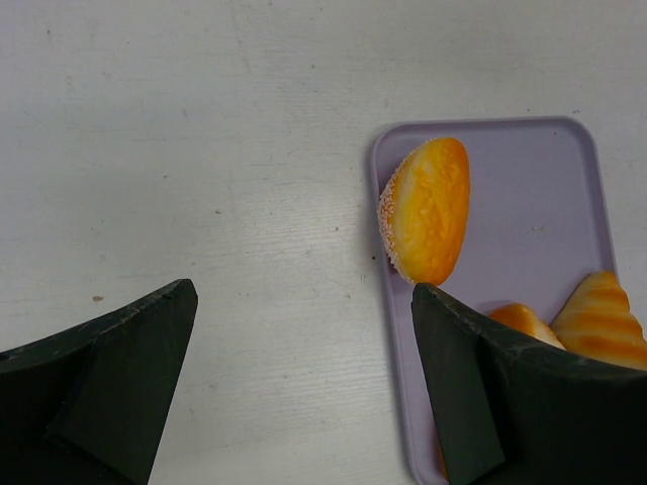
Input: Tell me the distance from the camera to pixel (443,224).
Output: about 27.8 cm
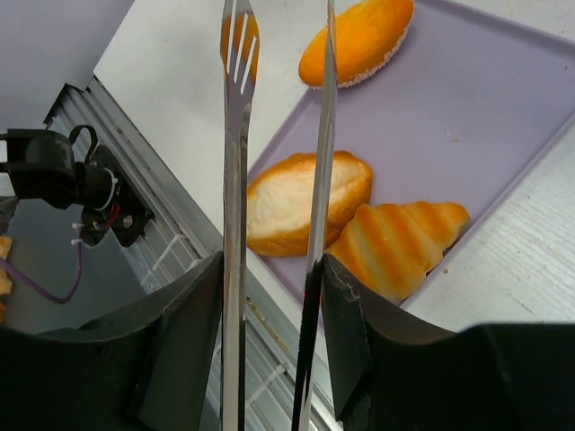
Input: Tell me the distance from the camera to pixel (275,120).
Output: about 41.3 cm
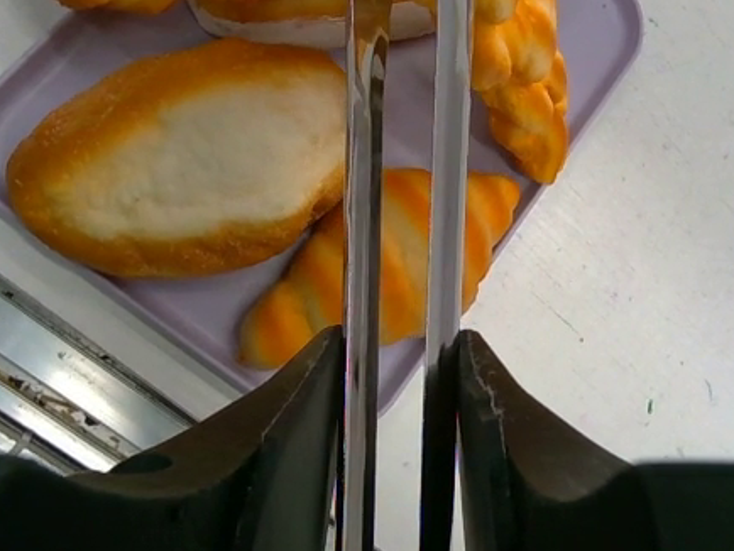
Input: Tell me the distance from the camera to pixel (516,205).
Output: about 35.7 cm
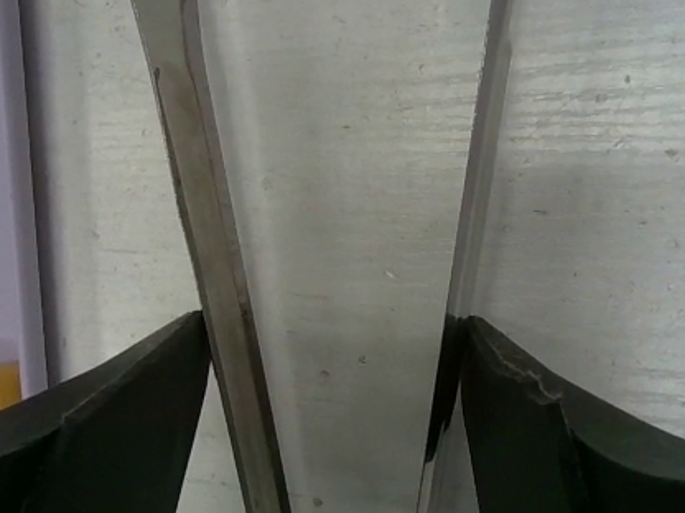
Input: Tell me the distance from the camera to pixel (101,69).
Output: about 17.3 cm
